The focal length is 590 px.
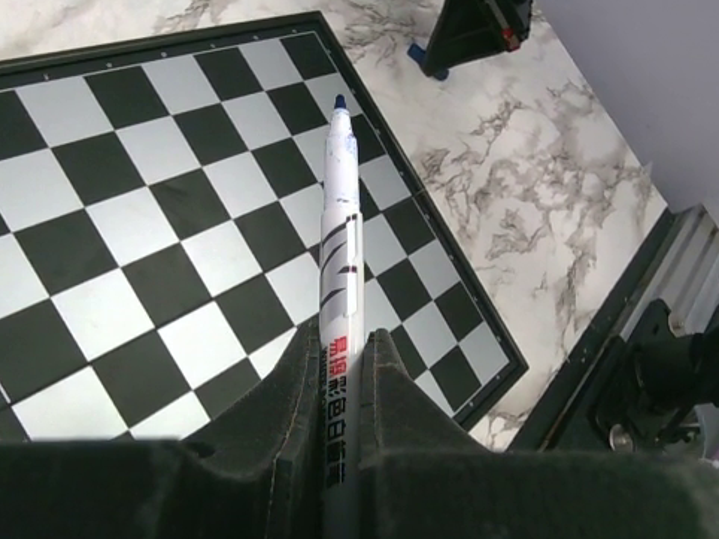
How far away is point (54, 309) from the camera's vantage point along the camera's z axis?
0.28 m

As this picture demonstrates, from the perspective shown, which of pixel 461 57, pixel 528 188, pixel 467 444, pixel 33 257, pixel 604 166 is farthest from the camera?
pixel 604 166

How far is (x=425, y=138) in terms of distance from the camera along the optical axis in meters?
0.50

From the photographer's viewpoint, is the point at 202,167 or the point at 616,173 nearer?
the point at 202,167

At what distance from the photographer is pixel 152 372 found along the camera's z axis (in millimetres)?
293

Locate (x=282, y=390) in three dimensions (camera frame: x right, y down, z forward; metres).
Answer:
(-0.013, 0.020, 0.096)

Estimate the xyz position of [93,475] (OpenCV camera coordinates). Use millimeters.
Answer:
(-15, 12, 34)

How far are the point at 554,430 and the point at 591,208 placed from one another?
0.821 feet

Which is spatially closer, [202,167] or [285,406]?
[285,406]

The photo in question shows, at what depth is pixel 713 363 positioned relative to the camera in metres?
0.46

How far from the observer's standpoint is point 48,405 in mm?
264

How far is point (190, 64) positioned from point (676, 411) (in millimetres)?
505

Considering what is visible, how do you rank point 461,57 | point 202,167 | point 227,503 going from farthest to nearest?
point 461,57
point 202,167
point 227,503

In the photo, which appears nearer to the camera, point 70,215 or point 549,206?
point 70,215

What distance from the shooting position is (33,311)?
10.74 inches

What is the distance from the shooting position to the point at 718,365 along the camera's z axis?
0.46 metres

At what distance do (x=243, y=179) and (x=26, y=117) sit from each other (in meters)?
0.12

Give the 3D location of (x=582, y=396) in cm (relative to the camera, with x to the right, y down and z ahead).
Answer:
(19.4, 11.0, 50.1)

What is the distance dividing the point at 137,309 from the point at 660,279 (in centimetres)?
55.7

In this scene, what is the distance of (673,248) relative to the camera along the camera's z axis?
0.67m

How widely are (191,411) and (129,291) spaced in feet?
0.22

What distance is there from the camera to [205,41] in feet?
1.24

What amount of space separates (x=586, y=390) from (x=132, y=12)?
0.46 meters
